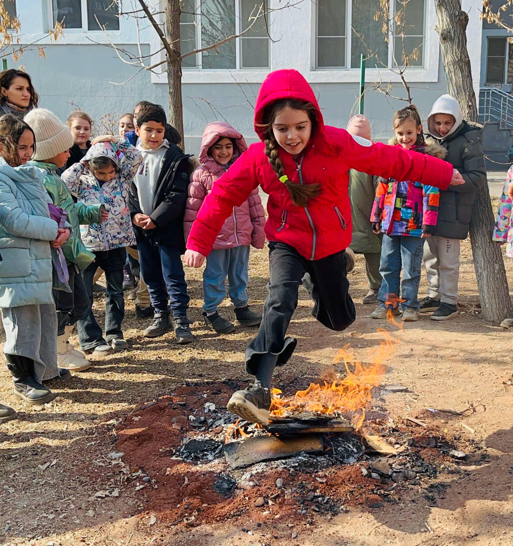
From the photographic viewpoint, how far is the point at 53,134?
483cm

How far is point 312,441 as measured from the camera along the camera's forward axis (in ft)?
12.1

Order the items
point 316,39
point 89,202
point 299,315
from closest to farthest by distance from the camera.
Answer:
point 89,202, point 299,315, point 316,39

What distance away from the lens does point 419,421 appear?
161 inches

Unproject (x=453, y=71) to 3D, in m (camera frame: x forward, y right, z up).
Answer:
(6.40, 2.04, 2.09)

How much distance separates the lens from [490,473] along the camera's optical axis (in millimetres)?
3451

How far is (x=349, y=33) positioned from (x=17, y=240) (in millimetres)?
12823

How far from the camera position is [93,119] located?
14.8m

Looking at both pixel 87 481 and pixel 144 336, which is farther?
pixel 144 336

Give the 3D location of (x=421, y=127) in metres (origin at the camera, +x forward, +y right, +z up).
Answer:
(6.09, 1.62, 1.44)

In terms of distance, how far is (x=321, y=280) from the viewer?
395cm

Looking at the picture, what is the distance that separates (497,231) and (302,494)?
3.81 metres

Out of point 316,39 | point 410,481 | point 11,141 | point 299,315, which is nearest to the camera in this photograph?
point 410,481

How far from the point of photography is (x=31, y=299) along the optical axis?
4363 mm

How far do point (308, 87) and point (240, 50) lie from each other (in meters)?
12.2

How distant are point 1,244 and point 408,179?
2.84 meters

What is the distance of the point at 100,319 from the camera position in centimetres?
664

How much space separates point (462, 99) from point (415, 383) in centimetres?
325

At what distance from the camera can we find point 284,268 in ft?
12.4

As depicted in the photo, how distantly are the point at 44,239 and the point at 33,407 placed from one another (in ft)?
4.07

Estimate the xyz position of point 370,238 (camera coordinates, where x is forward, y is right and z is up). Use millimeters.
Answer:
(6812, 1253, 384)

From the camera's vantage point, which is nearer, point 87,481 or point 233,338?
point 87,481

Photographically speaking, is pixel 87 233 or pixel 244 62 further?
pixel 244 62
